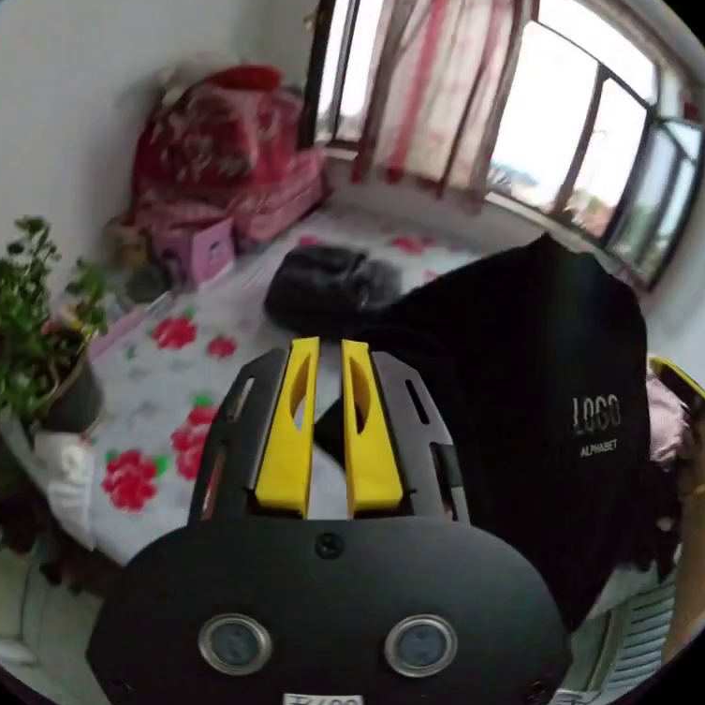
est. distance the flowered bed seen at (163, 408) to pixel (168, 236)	62.4 centimeters
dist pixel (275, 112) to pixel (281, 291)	92.1 centimeters
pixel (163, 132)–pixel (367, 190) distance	137.6 centimeters
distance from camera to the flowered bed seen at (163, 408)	53.8 centimeters
